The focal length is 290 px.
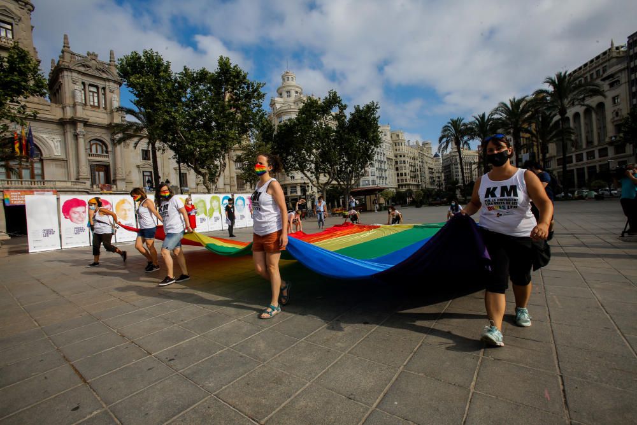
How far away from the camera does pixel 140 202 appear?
617cm

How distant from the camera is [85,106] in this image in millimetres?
34375

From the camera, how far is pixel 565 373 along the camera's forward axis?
1.93 meters

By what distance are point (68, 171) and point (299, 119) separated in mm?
26729

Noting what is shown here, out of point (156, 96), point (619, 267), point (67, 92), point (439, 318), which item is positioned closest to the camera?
point (439, 318)

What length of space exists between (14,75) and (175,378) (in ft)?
57.5

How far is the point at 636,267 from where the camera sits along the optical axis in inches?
174

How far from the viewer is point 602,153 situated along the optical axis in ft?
156

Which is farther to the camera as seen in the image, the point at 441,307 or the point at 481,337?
the point at 441,307

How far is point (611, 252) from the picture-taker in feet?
18.4

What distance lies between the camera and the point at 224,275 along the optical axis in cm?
559

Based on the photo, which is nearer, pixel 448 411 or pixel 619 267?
pixel 448 411

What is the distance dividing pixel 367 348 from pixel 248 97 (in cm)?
2144

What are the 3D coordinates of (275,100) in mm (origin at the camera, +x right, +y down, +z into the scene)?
(-10486, -27185, 71125)

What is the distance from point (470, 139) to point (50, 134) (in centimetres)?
4611

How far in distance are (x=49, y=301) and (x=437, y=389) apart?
18.5 ft

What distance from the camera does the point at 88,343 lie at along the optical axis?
2920 mm

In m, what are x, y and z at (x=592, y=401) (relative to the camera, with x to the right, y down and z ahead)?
(1.54, 1.07, 1.64)

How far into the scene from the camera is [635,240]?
6.55 metres

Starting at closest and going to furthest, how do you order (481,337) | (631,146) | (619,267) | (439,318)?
(481,337)
(439,318)
(619,267)
(631,146)

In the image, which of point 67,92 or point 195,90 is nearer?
point 195,90

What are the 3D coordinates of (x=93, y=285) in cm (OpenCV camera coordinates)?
(-417, 136, 540)

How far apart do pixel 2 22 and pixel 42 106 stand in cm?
806
